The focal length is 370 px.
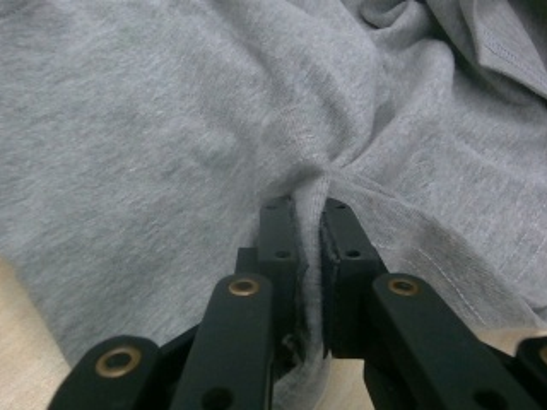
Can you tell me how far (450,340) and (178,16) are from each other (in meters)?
0.167

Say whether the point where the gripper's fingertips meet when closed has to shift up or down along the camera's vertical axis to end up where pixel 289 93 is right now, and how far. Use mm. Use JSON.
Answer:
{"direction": "up", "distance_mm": 50}

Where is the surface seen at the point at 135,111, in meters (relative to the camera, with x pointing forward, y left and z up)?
(0.131, 0.049, 0.033)

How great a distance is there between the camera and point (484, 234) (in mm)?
136

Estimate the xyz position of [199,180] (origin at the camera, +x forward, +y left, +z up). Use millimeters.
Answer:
(120, 24, 8)

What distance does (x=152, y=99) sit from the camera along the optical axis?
137 mm

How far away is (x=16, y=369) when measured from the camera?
3.93 inches

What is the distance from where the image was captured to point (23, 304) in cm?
9.9

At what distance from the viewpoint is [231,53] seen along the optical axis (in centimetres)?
15.9

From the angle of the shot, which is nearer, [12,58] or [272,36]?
[12,58]

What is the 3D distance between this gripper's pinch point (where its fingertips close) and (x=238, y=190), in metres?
0.024

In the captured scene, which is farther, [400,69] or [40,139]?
[400,69]

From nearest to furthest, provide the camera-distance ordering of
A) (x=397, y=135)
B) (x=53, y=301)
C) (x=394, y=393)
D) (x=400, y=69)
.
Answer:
(x=394, y=393)
(x=53, y=301)
(x=397, y=135)
(x=400, y=69)

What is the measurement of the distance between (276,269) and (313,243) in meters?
0.018

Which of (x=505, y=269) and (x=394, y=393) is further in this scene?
(x=505, y=269)

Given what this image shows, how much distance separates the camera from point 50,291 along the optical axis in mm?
88

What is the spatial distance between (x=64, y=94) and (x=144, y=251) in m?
0.069

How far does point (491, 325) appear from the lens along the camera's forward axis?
0.356ft

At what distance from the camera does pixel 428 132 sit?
157mm

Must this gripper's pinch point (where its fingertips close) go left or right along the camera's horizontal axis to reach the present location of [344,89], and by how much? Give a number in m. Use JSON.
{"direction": "right", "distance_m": 0.020}

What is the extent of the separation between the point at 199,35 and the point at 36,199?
0.337 ft

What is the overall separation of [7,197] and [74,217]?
1.8 cm

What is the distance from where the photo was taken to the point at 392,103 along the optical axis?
167 mm

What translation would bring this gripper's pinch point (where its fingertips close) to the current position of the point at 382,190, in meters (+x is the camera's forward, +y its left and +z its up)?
(0.015, -0.029, 0.011)

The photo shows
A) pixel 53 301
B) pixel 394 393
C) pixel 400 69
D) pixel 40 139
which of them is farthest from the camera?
pixel 400 69

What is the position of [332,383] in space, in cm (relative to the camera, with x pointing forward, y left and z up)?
(10.4, -1.7, -5.0)
